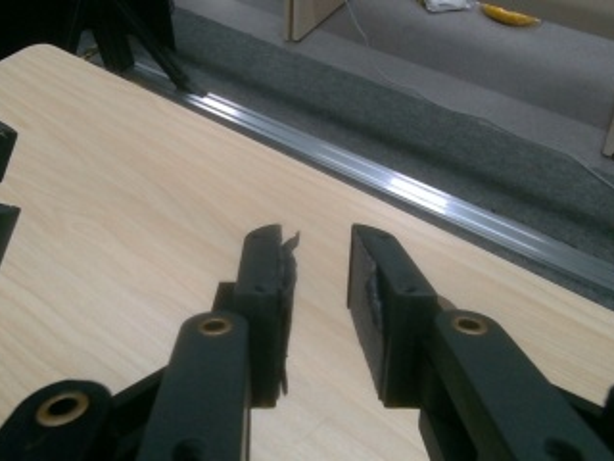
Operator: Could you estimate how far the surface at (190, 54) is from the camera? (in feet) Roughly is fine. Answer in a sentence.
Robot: It's about 5ft away.
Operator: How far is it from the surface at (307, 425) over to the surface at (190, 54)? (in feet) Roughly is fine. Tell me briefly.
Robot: Close to 5ft.
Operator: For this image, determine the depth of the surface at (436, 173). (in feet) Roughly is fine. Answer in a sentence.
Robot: It's about 4ft away.
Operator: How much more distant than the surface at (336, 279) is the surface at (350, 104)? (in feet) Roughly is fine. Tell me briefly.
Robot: Just about 4ft.
